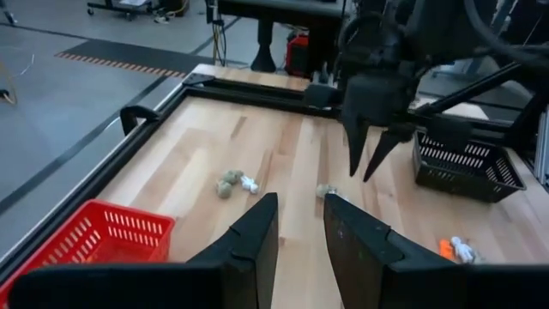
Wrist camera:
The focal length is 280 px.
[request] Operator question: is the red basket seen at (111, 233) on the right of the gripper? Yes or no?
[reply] no
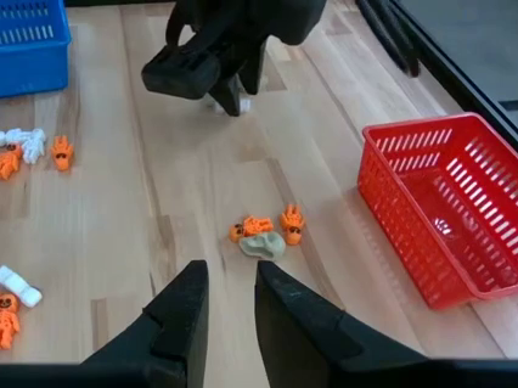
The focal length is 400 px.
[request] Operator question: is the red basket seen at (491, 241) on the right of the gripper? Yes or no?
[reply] yes
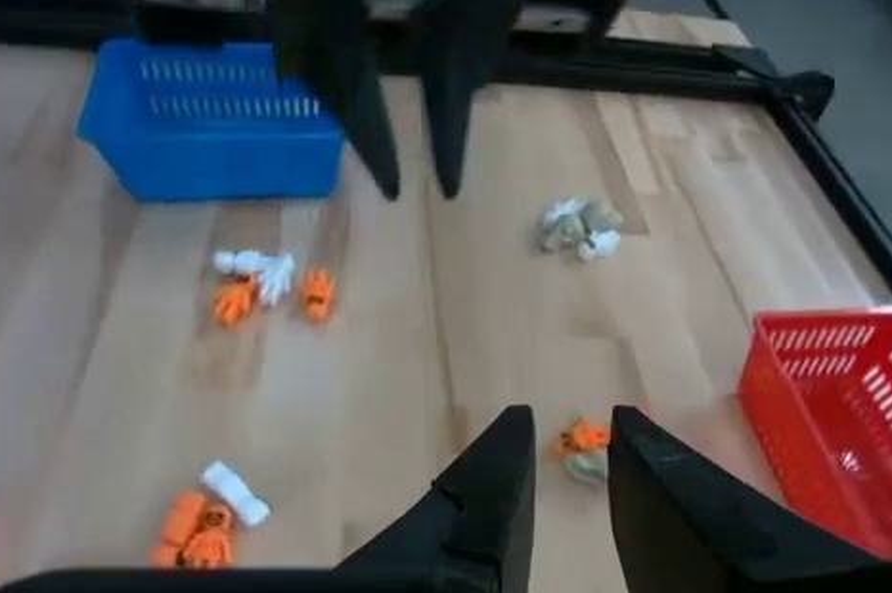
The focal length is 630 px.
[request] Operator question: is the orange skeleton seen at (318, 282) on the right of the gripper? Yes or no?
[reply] no
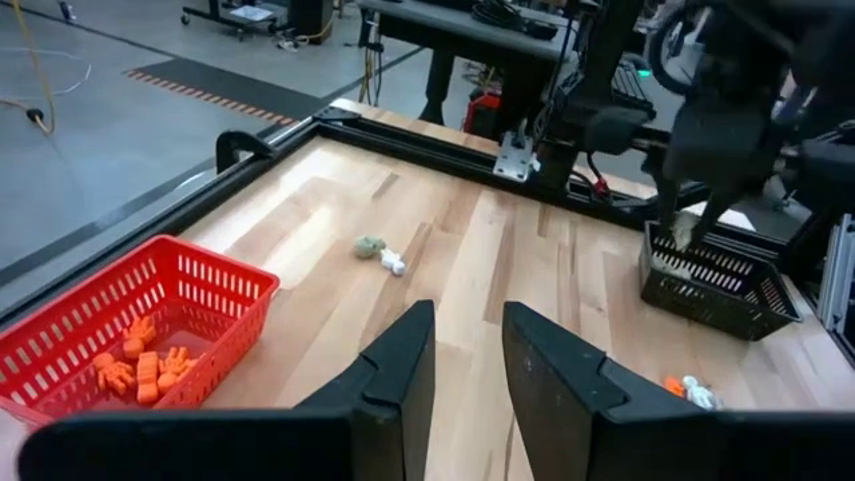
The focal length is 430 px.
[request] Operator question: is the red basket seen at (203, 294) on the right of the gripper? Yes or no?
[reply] no
